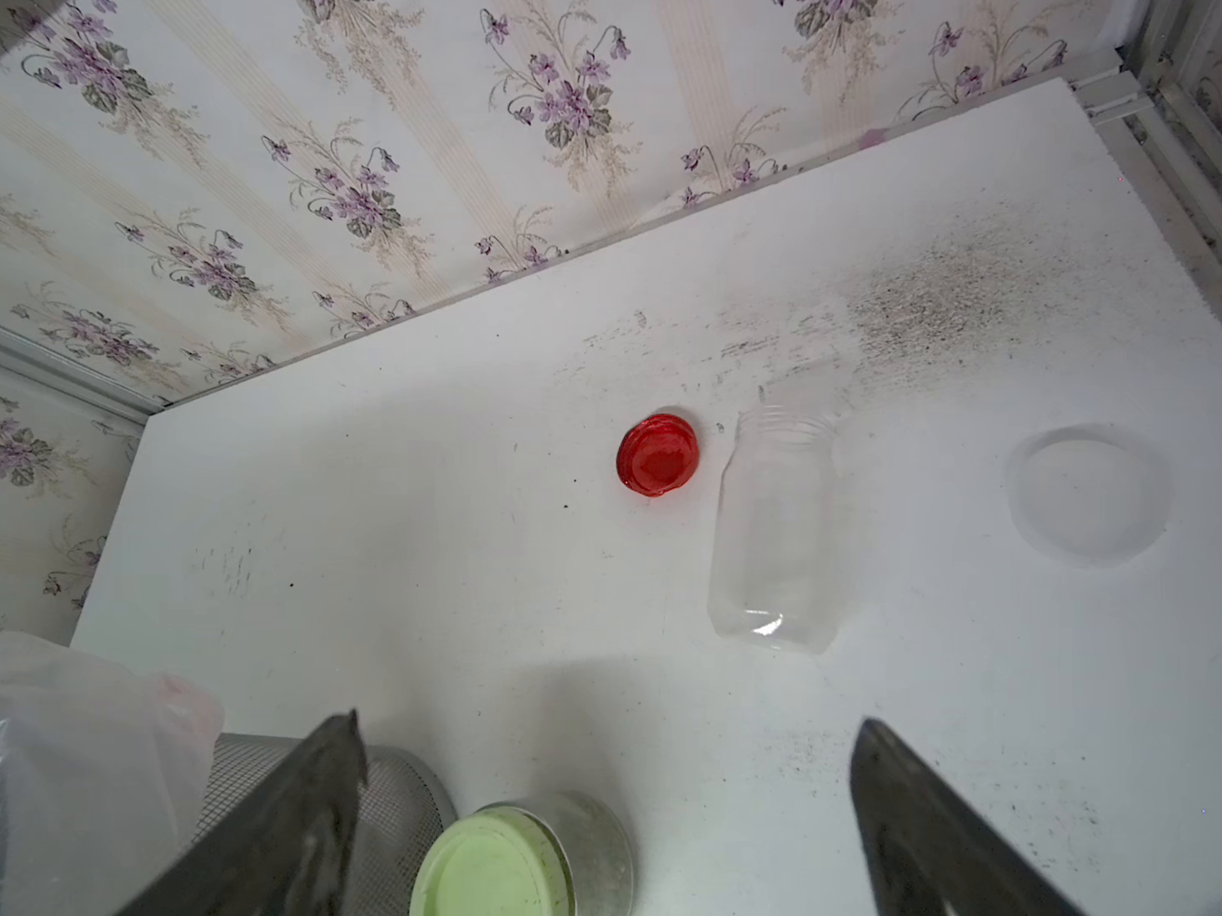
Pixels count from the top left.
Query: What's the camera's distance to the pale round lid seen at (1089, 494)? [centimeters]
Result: I'd say 32.1 centimeters.
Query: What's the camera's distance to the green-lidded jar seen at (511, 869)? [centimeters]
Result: I'd say 27.1 centimeters.
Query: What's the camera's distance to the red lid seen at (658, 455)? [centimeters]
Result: I'd say 44.2 centimeters.
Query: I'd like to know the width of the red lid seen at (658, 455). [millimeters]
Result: About 67 millimeters, judging by the image.
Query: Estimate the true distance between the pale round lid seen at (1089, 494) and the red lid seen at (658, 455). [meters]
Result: Looks like 0.265 meters.
